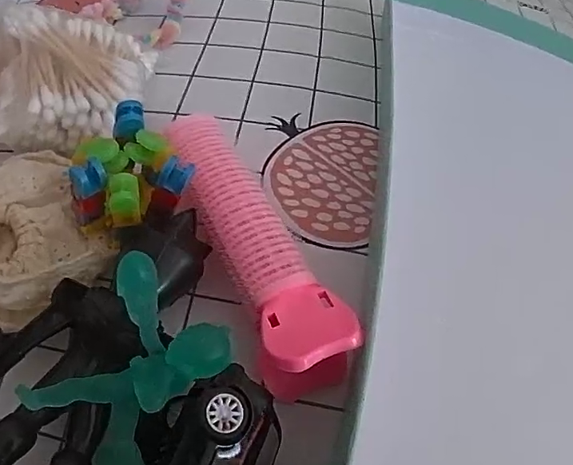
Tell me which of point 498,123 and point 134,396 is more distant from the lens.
Point 498,123

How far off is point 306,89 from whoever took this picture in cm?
23.2 cm

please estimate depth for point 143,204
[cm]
15.0 cm

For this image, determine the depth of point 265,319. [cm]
13.5 cm

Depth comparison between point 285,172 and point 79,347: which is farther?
Point 285,172

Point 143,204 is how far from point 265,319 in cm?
5.3 cm

